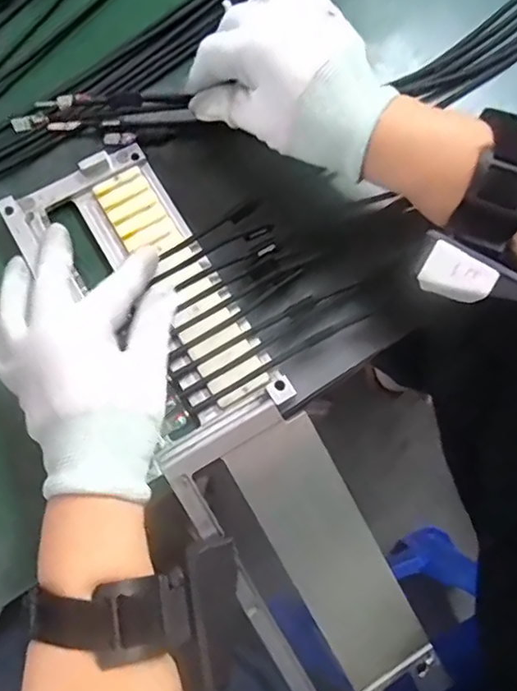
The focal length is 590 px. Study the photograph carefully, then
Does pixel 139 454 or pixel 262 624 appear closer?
pixel 139 454

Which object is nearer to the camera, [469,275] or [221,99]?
[469,275]

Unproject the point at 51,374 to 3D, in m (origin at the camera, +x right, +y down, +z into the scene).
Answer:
(-0.106, 0.015, 0.304)

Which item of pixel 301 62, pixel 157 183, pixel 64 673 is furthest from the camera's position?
pixel 157 183

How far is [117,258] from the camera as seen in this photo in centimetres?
38.0

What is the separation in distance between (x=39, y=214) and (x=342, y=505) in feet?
0.86

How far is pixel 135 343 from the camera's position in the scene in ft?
1.07

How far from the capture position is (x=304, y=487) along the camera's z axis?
0.35 meters

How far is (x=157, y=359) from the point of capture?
0.33 meters

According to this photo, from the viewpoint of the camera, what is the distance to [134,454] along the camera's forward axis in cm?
30.6

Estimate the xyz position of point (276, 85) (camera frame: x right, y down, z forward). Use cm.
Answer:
(1.0, -14.3, 32.3)

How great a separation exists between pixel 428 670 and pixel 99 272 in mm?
327

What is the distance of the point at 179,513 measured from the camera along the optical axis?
33.5cm

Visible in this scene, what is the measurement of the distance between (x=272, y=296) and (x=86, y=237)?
0.427 ft

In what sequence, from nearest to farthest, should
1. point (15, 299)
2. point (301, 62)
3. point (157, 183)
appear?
point (301, 62)
point (15, 299)
point (157, 183)

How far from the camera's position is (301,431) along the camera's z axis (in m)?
0.35

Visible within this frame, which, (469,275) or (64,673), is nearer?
(64,673)

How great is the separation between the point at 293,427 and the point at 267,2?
0.805 feet

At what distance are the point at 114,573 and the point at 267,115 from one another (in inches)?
10.19

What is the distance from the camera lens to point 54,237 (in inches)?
14.29

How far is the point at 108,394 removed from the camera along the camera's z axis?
0.31m

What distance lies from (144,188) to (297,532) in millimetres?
240

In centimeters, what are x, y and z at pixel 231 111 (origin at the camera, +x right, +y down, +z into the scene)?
(-1.6, -14.3, 36.2)
